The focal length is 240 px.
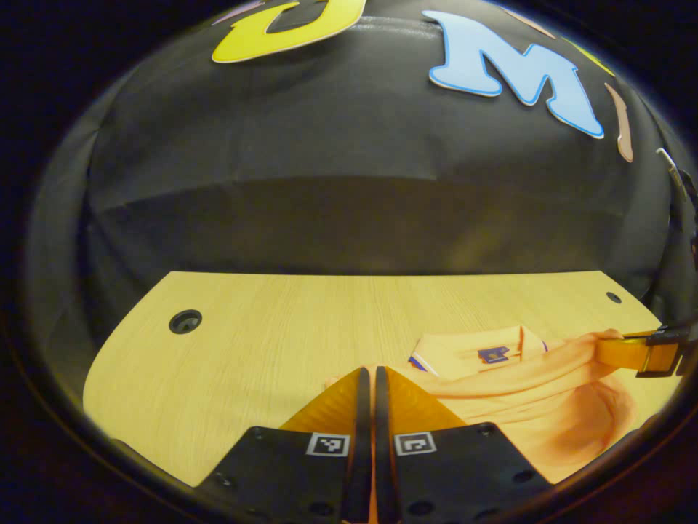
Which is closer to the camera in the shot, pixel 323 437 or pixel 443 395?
pixel 323 437

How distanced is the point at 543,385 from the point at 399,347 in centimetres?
18.2

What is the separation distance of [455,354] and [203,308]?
0.352 metres

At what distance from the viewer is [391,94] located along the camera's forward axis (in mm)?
263

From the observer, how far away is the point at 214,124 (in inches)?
11.04

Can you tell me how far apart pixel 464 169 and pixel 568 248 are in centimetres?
33.9

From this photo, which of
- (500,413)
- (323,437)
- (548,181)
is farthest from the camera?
(548,181)

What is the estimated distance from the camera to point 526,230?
33.6 cm

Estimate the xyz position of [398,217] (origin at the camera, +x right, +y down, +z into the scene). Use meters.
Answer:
(0.075, -0.077, 0.346)

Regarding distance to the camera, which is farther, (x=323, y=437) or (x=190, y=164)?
(x=190, y=164)

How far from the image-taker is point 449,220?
0.342 m

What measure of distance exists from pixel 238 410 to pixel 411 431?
18.3cm

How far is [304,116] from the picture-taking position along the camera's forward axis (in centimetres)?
28.3

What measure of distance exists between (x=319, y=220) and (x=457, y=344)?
27.8 cm

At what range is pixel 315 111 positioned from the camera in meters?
0.279

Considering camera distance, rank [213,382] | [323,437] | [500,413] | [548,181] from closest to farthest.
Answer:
[323,437] → [500,413] → [213,382] → [548,181]

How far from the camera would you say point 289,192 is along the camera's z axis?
1.097 ft

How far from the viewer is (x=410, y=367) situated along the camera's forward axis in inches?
8.47

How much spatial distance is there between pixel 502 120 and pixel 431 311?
1.203ft

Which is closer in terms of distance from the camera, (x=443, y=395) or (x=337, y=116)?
(x=443, y=395)

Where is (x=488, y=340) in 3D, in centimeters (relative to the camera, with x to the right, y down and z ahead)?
(17.2, 11.1, 23.7)

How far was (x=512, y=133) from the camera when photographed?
0.823 feet

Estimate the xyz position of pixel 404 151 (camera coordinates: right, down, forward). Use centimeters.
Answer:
(7.7, -18.6, 30.0)
